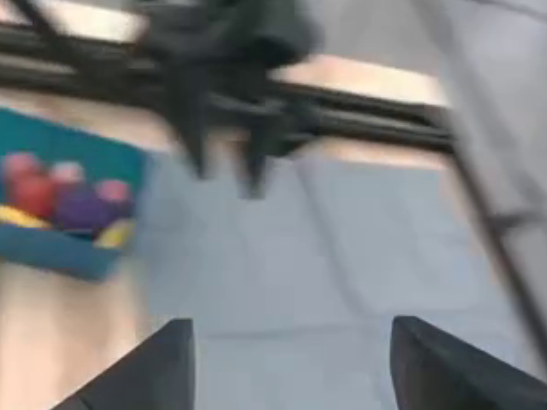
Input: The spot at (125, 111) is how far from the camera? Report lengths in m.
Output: 0.681 metres
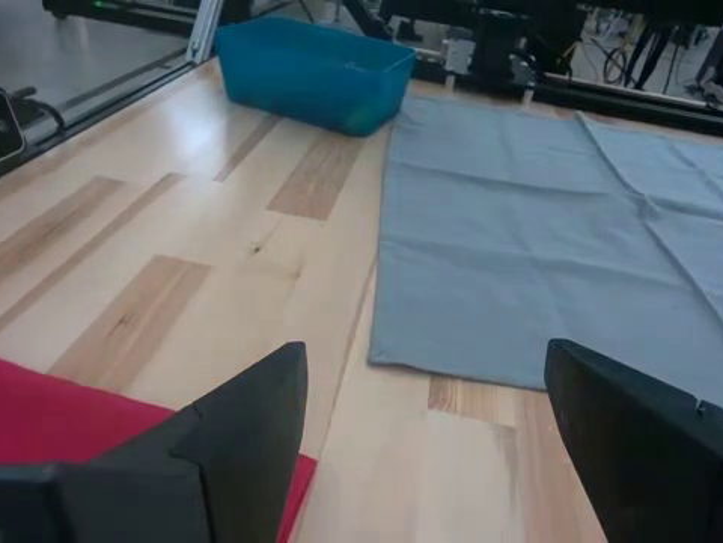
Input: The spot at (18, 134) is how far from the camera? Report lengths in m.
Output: 0.360 metres
